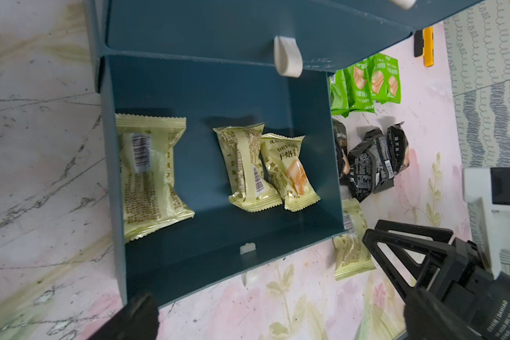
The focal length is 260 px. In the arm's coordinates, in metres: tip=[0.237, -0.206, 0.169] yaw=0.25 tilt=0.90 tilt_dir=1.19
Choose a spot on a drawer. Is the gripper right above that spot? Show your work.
Drawer: at (169, 263)
Spot straight below the gripper: (172, 258)
Gap right in the image ~ -0.002 m
Gap up in the image ~ -0.004 m
Image right, in the arm's axes = (cos(yaw), sin(yaw)) = (cos(0.25), sin(0.25)) = (0.969, 0.247)
Image up, in the arm's axes = (-sin(yaw), cos(yaw)) = (-0.247, 0.969)
Move = gap right * image right + gap up * image up = -0.002 * (0.969, 0.247) + (-0.004) * (-0.247, 0.969) = (-0.001, -0.004) m
New position = tip + move = (0.237, -0.206) + (-0.001, -0.004) = (0.236, -0.210) m
Length of the move = sqrt((-0.001)**2 + (-0.004)**2) = 0.004 m
Lined up (within 0.02 m)? 0.004 < 0.02, so yes
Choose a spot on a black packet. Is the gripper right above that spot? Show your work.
Black packet: at (398, 143)
Spot straight below the gripper: (172, 258)
Gap right in the image ~ 0.313 m
Gap up in the image ~ 0.134 m
Image right, in the arm's axes = (cos(yaw), sin(yaw)) = (cos(0.25), sin(0.25)) = (0.969, 0.247)
Image up, in the arm's axes = (-sin(yaw), cos(yaw)) = (-0.247, 0.969)
Move = gap right * image right + gap up * image up = 0.313 * (0.969, 0.247) + 0.134 * (-0.247, 0.969) = (0.270, 0.207) m
New position = tip + move = (0.237, -0.206) + (0.270, 0.207) = (0.507, 0.001) m
Length of the move = sqrt(0.270**2 + 0.207**2) = 0.340 m
Lined up (within 0.02 m)? 0.340 >= 0.02, so no
